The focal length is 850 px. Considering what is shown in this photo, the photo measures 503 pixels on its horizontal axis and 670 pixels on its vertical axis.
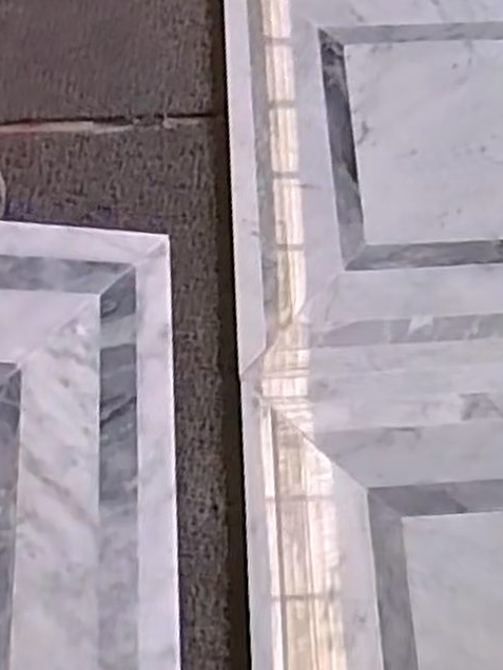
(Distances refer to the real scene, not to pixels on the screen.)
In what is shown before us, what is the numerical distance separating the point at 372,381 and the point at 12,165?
1.093 ft

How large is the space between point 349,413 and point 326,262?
0.383ft

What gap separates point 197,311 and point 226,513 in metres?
0.149

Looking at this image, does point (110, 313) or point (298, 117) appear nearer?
point (110, 313)

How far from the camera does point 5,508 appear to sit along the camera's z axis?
1.412ft

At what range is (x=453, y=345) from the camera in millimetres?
610

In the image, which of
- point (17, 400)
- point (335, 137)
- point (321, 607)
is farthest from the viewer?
point (335, 137)

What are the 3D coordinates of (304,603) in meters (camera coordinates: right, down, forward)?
(0.033, 0.164, 0.535)

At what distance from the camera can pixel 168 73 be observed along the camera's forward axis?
71.8 centimetres

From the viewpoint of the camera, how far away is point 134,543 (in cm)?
44.6

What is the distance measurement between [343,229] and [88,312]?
9.67 inches

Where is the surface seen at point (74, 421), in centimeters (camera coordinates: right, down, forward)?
(-9.2, 4.4, 45.3)

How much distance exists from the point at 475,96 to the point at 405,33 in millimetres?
88

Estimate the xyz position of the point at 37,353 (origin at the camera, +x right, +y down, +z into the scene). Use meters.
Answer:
(-0.112, 0.009, 0.456)

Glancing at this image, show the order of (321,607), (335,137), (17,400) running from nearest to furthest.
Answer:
(17,400) → (321,607) → (335,137)

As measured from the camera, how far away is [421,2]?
73.3 cm

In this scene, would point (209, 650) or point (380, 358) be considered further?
point (380, 358)

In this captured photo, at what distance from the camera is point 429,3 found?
2.409ft

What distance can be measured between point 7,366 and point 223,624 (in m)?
0.220

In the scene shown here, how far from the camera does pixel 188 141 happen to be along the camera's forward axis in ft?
2.263

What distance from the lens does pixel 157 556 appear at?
0.446m

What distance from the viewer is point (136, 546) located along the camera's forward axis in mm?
446

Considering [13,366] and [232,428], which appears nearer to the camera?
[13,366]
